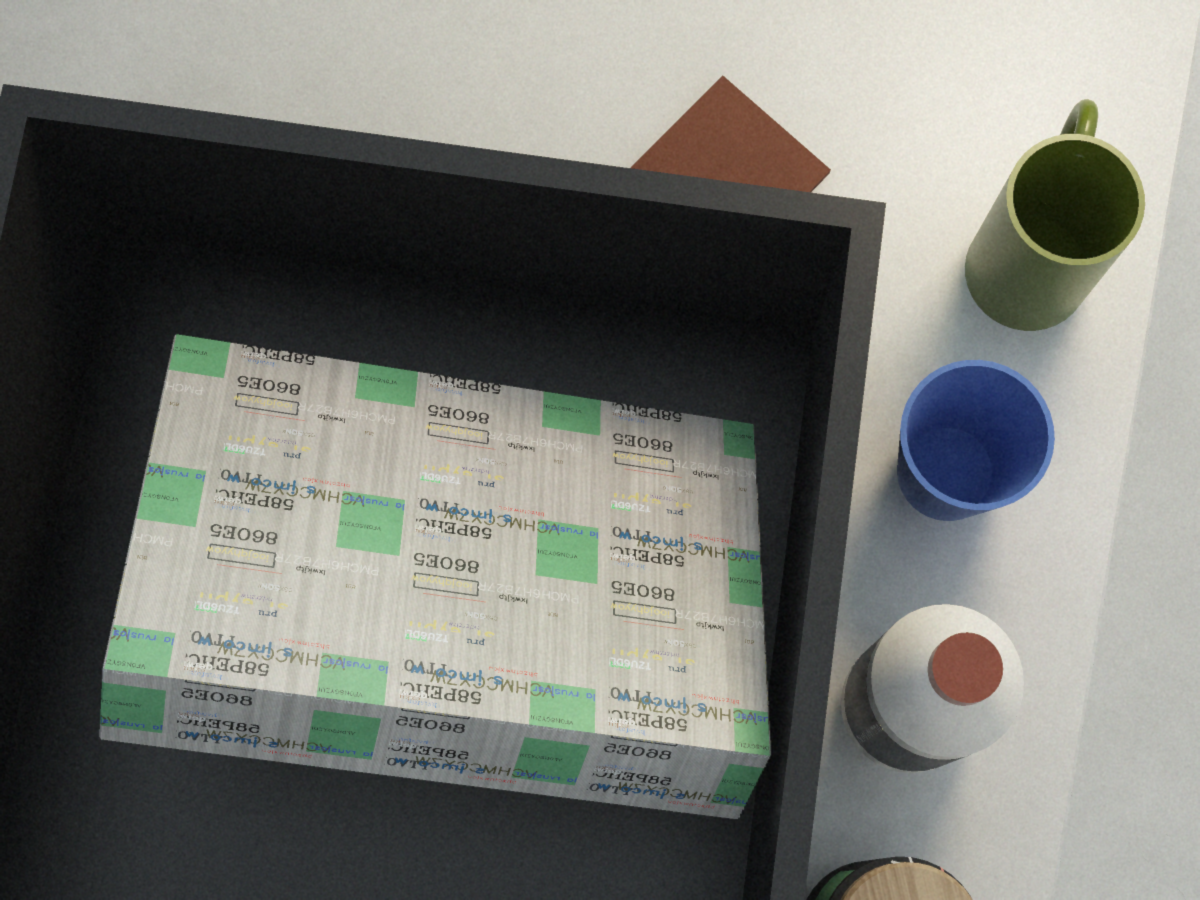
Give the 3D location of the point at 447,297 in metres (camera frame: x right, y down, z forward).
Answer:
(-0.080, -0.080, 1.059)

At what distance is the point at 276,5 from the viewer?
1.098 meters

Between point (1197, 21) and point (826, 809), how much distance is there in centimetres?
47.3

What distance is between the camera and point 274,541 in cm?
88.8

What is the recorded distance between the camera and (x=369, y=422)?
37.19 inches

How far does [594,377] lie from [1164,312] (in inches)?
32.86

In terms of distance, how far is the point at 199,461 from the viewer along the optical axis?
2.979 ft

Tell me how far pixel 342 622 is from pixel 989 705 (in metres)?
0.283

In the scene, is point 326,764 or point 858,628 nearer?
point 326,764

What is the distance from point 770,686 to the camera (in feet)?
3.290

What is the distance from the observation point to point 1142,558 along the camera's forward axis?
167.7cm

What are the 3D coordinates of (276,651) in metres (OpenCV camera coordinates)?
(-0.137, 0.085, 0.850)

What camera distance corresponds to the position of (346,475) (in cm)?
92.1

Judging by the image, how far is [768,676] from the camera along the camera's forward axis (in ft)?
3.332

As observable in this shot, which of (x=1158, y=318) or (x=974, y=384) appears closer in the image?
(x=974, y=384)

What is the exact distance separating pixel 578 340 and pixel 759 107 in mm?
161

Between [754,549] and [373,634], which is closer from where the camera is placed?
[373,634]
